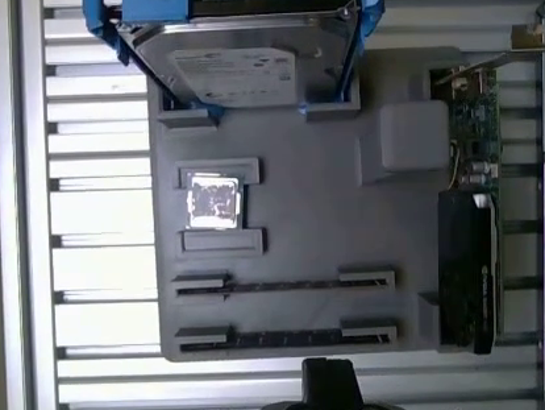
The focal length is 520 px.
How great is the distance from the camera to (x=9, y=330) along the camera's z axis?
36.9 centimetres

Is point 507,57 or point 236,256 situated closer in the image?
point 507,57

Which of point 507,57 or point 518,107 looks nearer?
point 507,57

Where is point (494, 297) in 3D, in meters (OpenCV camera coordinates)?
(0.121, 0.050, 0.277)

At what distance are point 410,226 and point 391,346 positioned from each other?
0.272 ft

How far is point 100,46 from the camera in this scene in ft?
1.198

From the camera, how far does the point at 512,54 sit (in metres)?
0.240

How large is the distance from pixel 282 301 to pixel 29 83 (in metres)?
0.230

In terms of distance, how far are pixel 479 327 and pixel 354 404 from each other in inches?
7.06

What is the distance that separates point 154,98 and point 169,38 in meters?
0.144

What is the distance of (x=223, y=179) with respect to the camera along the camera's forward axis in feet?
1.129

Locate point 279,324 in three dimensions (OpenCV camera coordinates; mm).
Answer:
(5, 82, 354)

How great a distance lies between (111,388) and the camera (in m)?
0.367

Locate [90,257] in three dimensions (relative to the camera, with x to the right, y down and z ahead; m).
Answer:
(-0.127, 0.037, 0.366)

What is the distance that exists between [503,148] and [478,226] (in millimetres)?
103

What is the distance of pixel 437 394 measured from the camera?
35.5 centimetres

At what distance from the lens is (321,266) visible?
0.352 m

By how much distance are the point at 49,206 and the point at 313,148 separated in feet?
0.619

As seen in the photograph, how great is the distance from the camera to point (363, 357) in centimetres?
35.7

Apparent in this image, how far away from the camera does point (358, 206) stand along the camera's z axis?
0.350 m

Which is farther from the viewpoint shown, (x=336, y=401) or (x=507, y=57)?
(x=507, y=57)

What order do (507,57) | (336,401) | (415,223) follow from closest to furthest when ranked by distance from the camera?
(336,401) < (507,57) < (415,223)

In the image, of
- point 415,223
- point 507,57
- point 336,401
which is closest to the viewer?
point 336,401
